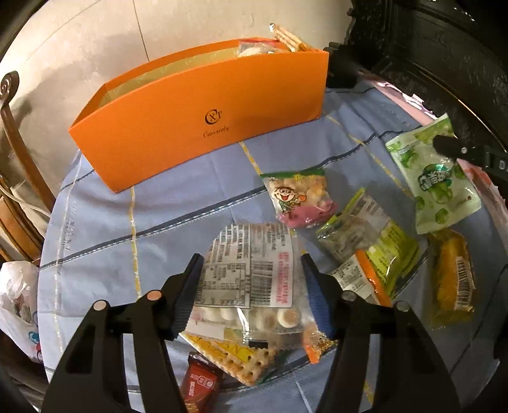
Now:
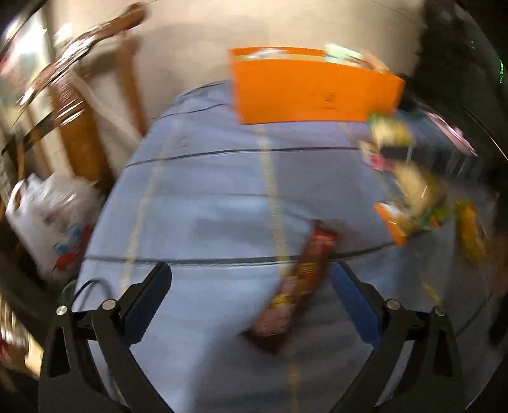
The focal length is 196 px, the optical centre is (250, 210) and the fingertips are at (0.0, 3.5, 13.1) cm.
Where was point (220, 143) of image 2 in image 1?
[95, 231]
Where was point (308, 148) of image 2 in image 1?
[185, 217]
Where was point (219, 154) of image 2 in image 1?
[94, 251]
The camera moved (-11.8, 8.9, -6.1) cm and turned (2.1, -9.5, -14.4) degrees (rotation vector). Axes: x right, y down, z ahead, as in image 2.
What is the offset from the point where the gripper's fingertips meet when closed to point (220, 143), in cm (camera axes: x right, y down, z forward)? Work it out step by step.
Same point in image 1: (95, 231)
Lens distortion: too large to triangulate
Depth ~ 27.8 cm
Right of the camera ~ -4.5 cm
Down from the camera ~ -10.1 cm
Offset = (right, down, depth) - fingertips = (-4.5, -10.1, 27.8) - (0.0, 3.5, 13.1) = (-4.5, -13.6, 14.7) cm
Would the fingertips close on that exact spot? no
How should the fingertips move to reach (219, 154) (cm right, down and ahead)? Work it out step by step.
Same point in image 1: (94, 251)
Lens distortion: too large to triangulate
Depth ~ 26.2 cm
Right of the camera ~ -4.3 cm
Down from the camera ~ -7.8 cm
Offset = (right, down, depth) - fingertips = (-4.3, -7.8, 26.2) - (0.0, 3.5, 13.1) = (-4.3, -11.3, 13.1) cm
Would the fingertips close on that exact spot? no
